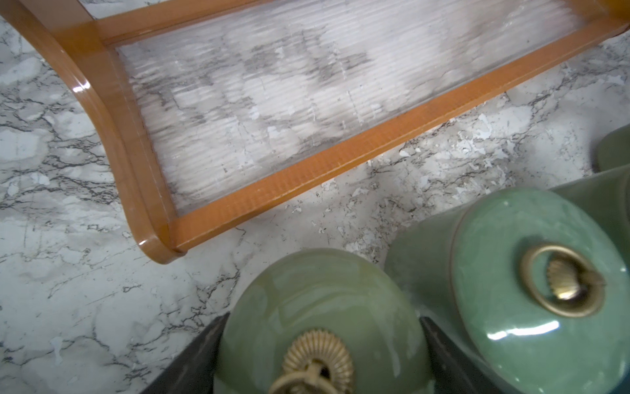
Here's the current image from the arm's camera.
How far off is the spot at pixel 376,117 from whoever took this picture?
The camera sees the spot at pixel 376,117 at a depth of 7.8 in.

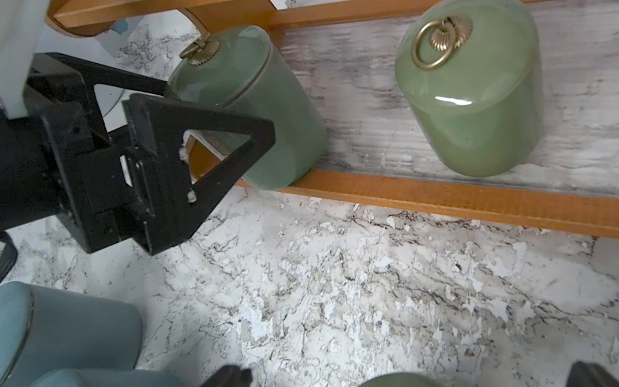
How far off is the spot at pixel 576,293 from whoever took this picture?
The camera sees the spot at pixel 576,293 at a depth of 7.1 in.

